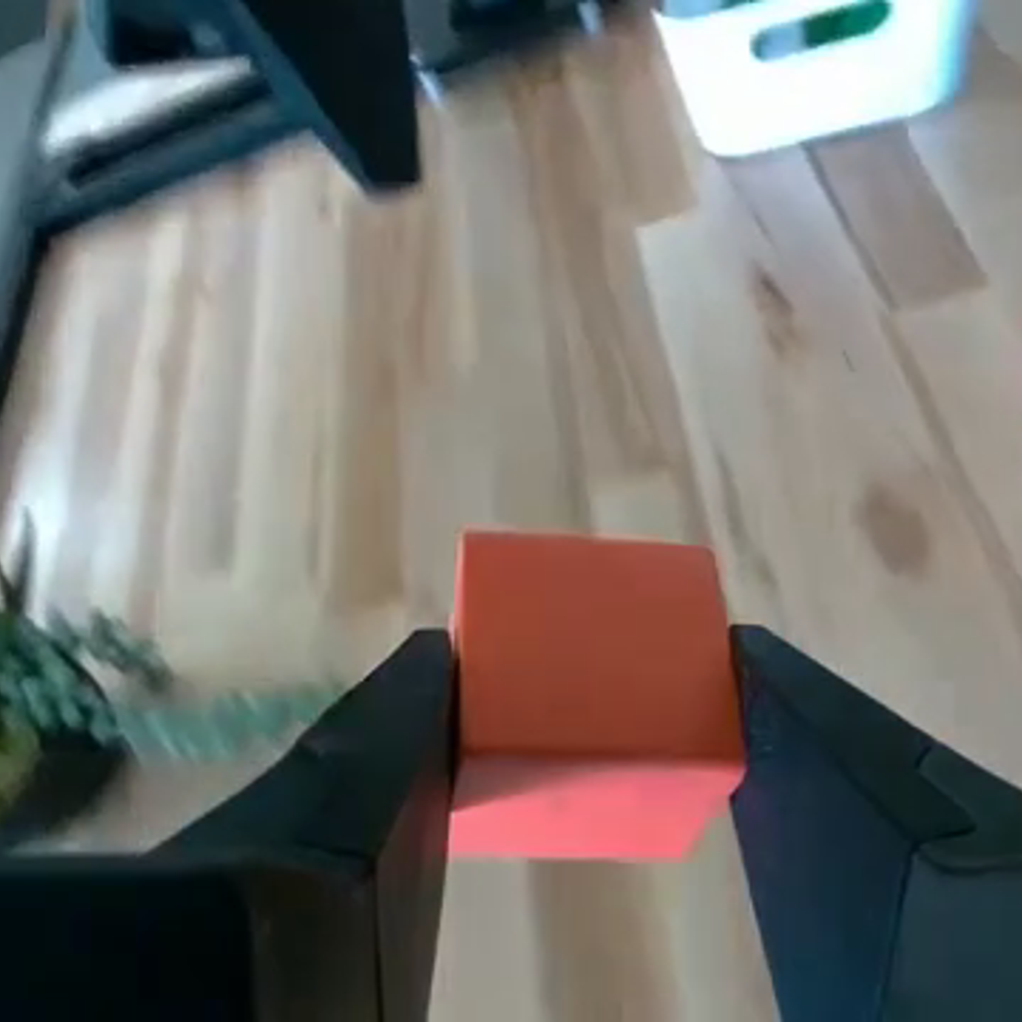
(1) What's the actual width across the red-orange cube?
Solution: 2.9 cm.
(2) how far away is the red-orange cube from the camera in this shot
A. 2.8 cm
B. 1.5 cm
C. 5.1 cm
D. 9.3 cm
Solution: D
